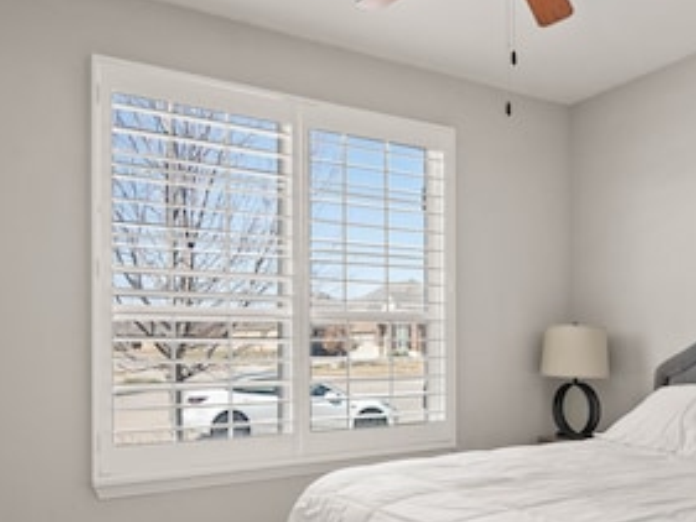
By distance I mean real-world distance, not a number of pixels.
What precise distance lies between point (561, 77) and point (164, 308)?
8.58 feet

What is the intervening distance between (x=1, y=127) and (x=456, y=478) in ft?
7.54

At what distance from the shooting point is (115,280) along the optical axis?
3.24 m

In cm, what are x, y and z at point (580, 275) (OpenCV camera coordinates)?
(151, 10, 446)

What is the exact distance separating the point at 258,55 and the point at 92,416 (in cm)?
187

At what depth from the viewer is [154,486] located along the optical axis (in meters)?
3.21

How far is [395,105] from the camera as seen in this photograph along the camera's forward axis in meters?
4.04

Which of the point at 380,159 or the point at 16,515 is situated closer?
the point at 16,515

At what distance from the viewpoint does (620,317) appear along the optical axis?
4.13 metres

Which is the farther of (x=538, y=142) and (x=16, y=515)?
(x=538, y=142)

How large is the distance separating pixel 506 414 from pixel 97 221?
249 cm

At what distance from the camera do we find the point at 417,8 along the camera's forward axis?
345 cm

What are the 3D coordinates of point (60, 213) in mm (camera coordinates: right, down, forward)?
(-1184, -176, 3201)

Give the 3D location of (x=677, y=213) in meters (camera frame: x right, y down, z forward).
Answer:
(1.84, -0.26, 3.85)

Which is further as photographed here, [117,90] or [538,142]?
[538,142]

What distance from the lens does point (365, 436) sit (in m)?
3.72

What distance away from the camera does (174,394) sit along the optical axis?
10.7ft

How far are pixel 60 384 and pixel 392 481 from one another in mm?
1534

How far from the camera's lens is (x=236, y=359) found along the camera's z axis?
3.43 m

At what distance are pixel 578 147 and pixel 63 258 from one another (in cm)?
312

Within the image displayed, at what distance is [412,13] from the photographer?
11.5 feet

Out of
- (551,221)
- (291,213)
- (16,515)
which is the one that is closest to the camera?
(16,515)

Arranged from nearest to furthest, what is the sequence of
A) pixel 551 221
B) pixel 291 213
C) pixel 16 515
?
pixel 16 515 → pixel 291 213 → pixel 551 221
